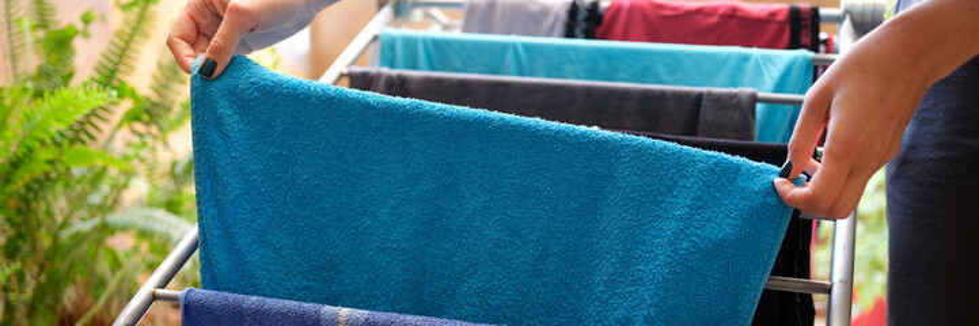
The depth of the grey fabric @ (579, 101) is 107.8 cm.
The depth of the point at (940, 261) is 90.0 cm.
The depth of the point at (494, 197) is 80.0 cm.
The depth of the point at (709, 213) is 76.0 cm.
The depth of the point at (585, 21) is 126.8 cm.
From the grey fabric @ (579, 101) to the point at (940, 261) it is 37.9 cm.
